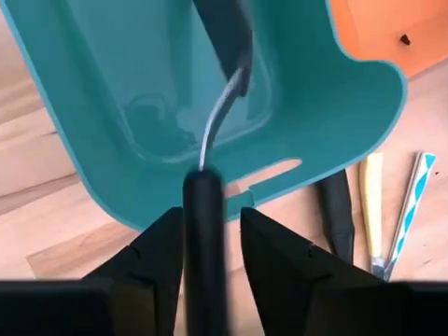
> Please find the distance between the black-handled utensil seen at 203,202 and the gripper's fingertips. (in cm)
The black-handled utensil seen at 203,202 is 1.0 cm away.
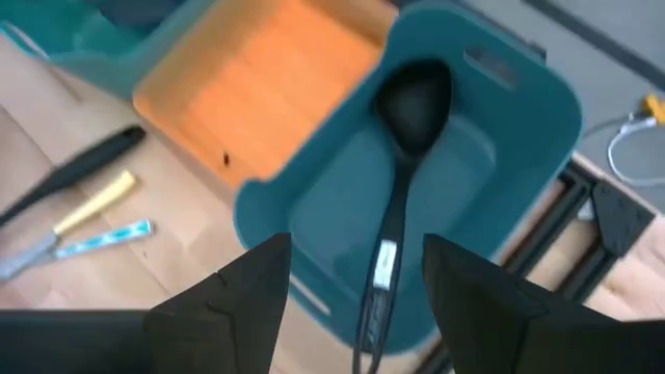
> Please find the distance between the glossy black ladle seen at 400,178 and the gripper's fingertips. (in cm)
The glossy black ladle seen at 400,178 is 25.2 cm away.
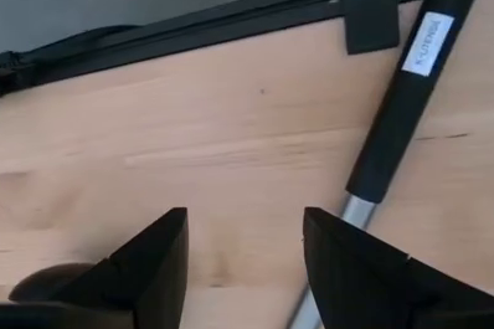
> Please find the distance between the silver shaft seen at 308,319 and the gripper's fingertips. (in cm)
The silver shaft seen at 308,319 is 16.4 cm away.
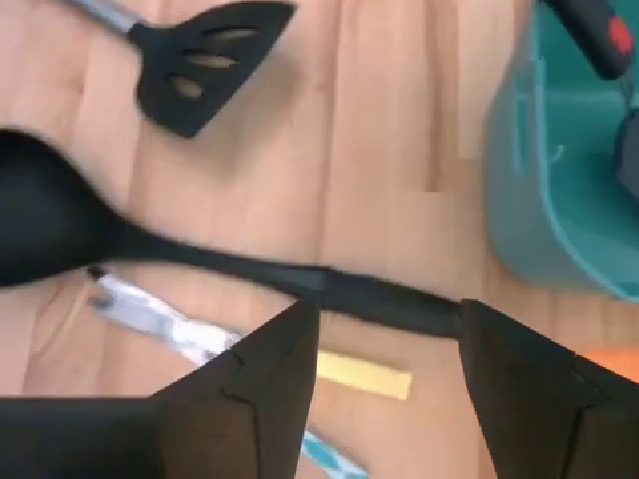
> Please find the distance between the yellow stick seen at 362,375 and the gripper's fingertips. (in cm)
The yellow stick seen at 362,375 is 17.9 cm away.
